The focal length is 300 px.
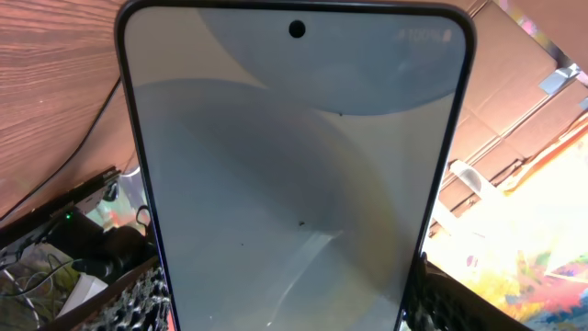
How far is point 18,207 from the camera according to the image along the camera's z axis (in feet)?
1.356

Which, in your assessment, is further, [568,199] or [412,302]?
[568,199]

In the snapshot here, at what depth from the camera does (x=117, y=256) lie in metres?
0.460

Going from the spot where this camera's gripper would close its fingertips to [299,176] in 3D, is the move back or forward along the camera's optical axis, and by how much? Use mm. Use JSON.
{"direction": "back", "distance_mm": 22}

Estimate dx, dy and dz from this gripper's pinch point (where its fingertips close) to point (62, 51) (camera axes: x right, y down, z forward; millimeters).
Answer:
(-239, -152, 208)

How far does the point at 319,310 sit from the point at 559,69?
998 mm

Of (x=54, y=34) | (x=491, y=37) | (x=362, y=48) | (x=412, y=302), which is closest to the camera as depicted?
(x=362, y=48)

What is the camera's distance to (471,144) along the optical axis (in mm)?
877

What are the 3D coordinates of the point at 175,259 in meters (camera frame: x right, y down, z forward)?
(-0.033, 0.026, 0.083)

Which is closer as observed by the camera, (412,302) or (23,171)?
(412,302)

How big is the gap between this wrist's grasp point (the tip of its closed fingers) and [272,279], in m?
0.011

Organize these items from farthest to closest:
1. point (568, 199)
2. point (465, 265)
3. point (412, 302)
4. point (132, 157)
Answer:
1. point (465, 265)
2. point (568, 199)
3. point (132, 157)
4. point (412, 302)

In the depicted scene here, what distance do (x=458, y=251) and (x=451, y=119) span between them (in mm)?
1157

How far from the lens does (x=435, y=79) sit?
63 mm

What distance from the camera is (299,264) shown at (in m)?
0.084

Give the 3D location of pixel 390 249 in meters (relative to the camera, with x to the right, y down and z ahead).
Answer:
(0.026, 0.023, 0.082)

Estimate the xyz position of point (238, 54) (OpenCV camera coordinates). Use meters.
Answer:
(-0.012, -0.023, 0.061)

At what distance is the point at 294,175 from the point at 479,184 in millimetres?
1030

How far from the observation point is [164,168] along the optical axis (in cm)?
7.2

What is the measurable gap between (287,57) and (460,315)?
0.067 m

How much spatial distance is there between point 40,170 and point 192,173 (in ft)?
1.519

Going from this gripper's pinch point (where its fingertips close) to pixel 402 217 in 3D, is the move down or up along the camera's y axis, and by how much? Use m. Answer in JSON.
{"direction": "up", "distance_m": 0.020}

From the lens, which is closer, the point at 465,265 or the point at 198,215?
the point at 198,215

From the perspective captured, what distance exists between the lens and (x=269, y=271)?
0.085 meters

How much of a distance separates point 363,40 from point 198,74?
0.035 m

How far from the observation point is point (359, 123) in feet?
0.221

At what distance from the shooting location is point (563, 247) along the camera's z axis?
0.959m
